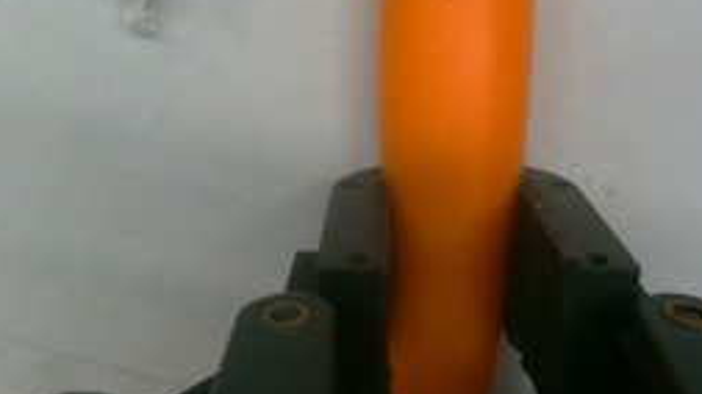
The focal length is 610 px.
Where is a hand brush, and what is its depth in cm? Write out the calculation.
Pixel: (453, 73)
Endpoints: (386, 181), (516, 192)
Apparent size = sqrt((516 - 386)**2 + (192 - 181)**2) = 130 px
Real size ~ 1.9 cm
Depth = focal length * real size / apparent size = 610 * 1.9 / 130 = 8.9 cm
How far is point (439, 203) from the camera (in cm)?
8.5
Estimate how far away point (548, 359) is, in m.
0.077
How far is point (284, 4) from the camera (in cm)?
11.0
